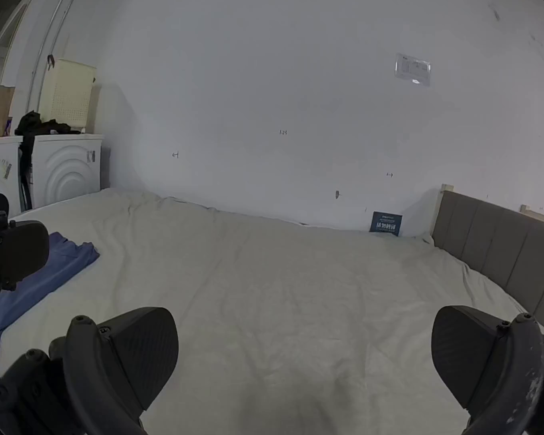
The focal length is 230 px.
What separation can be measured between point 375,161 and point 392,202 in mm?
250

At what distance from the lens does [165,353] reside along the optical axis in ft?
0.26

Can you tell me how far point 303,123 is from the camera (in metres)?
1.11

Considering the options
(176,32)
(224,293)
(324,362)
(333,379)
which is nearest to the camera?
(333,379)

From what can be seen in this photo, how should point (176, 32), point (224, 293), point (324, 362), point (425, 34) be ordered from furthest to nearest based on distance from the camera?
point (176, 32) > point (425, 34) > point (224, 293) > point (324, 362)

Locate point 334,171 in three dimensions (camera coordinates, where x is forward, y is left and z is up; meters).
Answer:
(1.144, -0.324, 0.241)

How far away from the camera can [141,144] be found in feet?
4.31

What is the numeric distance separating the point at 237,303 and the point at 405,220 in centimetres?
105.6

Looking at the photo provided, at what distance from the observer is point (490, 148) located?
2.982 ft

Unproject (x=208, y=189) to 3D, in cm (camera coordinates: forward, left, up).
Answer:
(129.3, 37.3, 15.5)

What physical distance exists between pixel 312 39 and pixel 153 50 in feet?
3.49

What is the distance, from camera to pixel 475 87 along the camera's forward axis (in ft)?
2.72

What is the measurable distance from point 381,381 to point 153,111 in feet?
5.39

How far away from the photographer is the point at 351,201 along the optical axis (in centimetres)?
116.6

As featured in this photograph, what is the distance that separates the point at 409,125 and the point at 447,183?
414 mm

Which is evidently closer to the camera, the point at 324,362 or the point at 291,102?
the point at 324,362

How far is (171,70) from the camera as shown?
115.6cm

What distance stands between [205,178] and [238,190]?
0.700 ft

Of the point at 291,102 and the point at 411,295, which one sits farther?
the point at 291,102

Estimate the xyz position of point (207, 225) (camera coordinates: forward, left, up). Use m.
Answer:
(0.958, 0.277, -0.038)

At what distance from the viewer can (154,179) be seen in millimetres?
1349

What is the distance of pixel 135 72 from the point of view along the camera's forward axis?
1.20 m

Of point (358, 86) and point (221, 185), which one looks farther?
point (221, 185)
